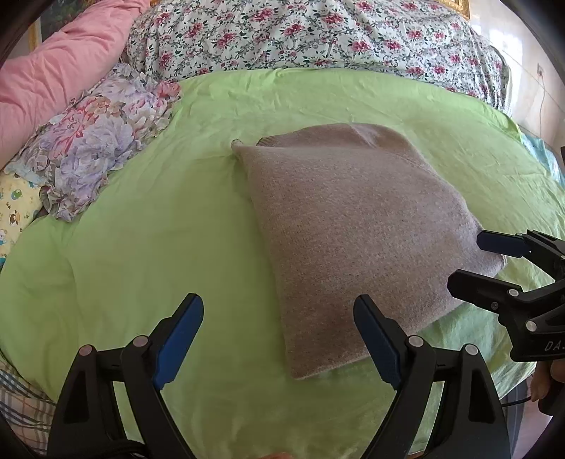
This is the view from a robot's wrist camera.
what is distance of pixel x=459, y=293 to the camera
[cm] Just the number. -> 9.7
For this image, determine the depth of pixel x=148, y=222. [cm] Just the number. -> 25.0
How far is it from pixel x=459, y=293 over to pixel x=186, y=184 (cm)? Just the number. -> 33.2
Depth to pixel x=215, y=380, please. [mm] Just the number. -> 139
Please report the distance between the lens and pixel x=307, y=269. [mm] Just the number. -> 142
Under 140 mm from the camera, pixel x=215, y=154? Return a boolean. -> false
